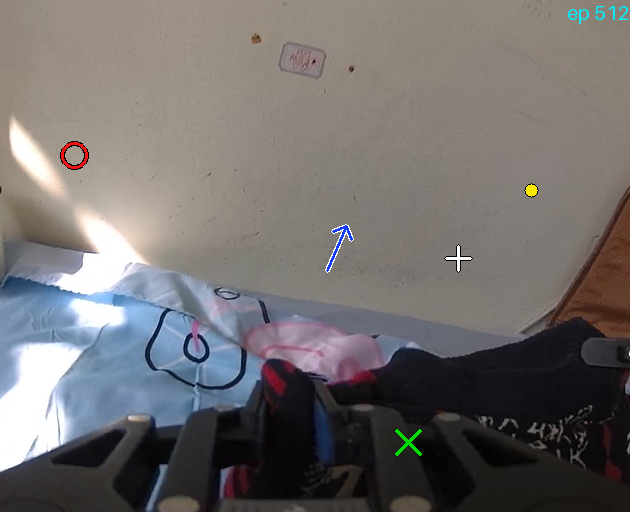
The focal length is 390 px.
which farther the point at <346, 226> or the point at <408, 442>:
The point at <346, 226>
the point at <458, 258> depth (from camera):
37 cm
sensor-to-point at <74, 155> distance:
29 cm
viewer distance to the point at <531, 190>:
34 cm
